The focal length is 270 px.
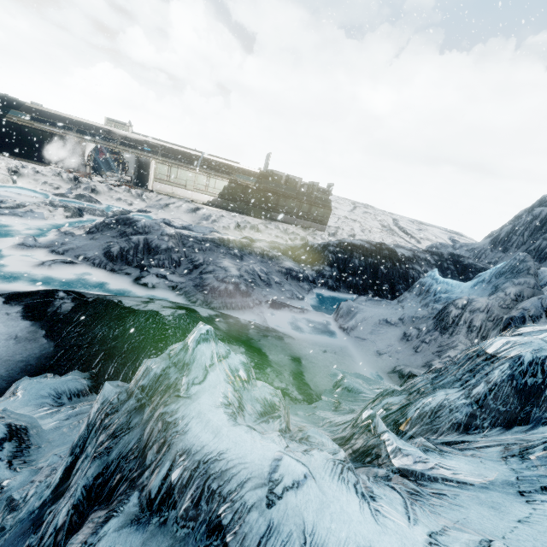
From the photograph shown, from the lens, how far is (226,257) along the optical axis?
1302 centimetres

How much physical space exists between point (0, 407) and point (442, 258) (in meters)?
25.1

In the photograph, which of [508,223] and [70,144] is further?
[508,223]

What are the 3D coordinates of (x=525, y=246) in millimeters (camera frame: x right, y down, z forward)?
(23382, -2501, 25406)

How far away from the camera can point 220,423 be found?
1.65m

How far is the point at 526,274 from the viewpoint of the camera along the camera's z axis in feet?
29.9

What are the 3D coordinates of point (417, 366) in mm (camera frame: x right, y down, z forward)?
(4529, 2916, 8602)

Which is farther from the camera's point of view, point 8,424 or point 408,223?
point 408,223

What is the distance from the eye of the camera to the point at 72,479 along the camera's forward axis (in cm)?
202

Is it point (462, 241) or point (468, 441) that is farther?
point (462, 241)

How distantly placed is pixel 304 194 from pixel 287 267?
671 inches

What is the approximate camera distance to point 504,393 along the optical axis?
2.43m

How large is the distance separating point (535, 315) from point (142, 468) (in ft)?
33.0

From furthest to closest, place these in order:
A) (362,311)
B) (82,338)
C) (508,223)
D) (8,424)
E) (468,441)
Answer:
(508,223), (362,311), (82,338), (8,424), (468,441)

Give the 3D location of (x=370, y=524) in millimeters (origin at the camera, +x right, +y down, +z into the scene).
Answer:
(459, 1186, 1293)

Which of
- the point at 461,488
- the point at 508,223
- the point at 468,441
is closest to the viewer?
the point at 461,488

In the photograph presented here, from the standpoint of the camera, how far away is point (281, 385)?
20.8ft

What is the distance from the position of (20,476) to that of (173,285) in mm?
7882

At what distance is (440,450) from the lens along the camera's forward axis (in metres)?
2.14

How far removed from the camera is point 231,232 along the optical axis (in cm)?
2234

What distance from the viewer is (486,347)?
2.84 meters

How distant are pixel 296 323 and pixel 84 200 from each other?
60.2ft

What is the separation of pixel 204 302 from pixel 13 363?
544 cm
